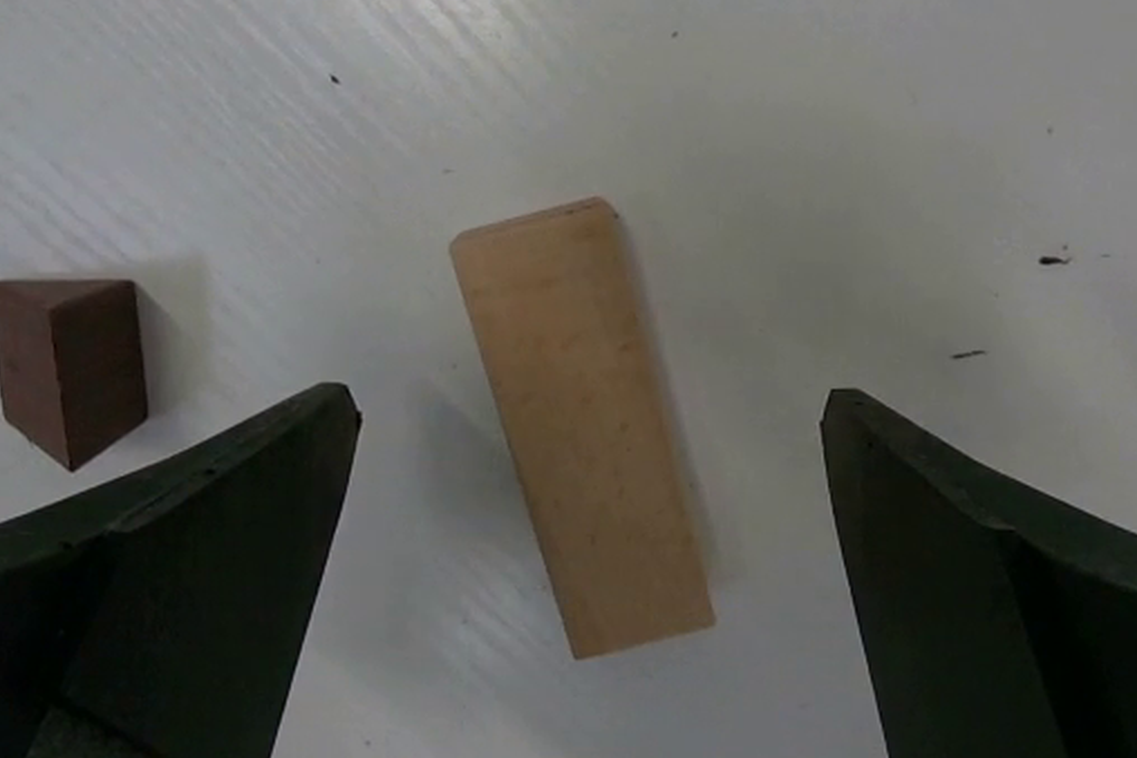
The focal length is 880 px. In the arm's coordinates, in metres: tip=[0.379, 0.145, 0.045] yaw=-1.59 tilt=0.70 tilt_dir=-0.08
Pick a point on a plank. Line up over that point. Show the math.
Plank: at (580, 425)
Going straight down, the gripper lands at: (584, 377)
Offset right in the picture ~ -0.001 m
Offset up in the picture ~ -0.010 m
Picture right, in the arm's axes = (cos(yaw), sin(yaw)) = (cos(-1.59), sin(-1.59)) = (-0.019, -1.000)
Picture up, in the arm's axes = (-sin(yaw), cos(yaw)) = (1.000, -0.019)
Move = offset right * picture right + offset up * picture up = -0.001 * (-0.019, -1.000) + (-0.010) * (1.000, -0.019) = (-0.010, 0.001) m
Target = tip + move = (0.379, 0.145) + (-0.010, 0.001) = (0.369, 0.146) m
Distance to move = sqrt((-0.010)**2 + 0.001**2) = 0.010 m
Already lined up (within 0.02 m)? 0.010 < 0.02, so yes
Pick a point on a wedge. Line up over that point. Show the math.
Wedge: at (70, 363)
Going straight down, the gripper lands at: (584, 377)
Offset right in the picture ~ -0.091 m
Offset up in the picture ~ 0.005 m
Picture right, in the arm's axes = (cos(yaw), sin(yaw)) = (cos(-1.59), sin(-1.59)) = (-0.019, -1.000)
Picture up, in the arm's axes = (-sin(yaw), cos(yaw)) = (1.000, -0.019)
Move = offset right * picture right + offset up * picture up = -0.091 * (-0.019, -1.000) + 0.005 * (1.000, -0.019) = (0.007, 0.091) m
Target = tip + move = (0.379, 0.145) + (0.007, 0.091) = (0.386, 0.236) m
Distance to move = sqrt(0.007**2 + 0.091**2) = 0.091 m
Already lined up (within 0.02 m)? 0.091 >= 0.02, so no
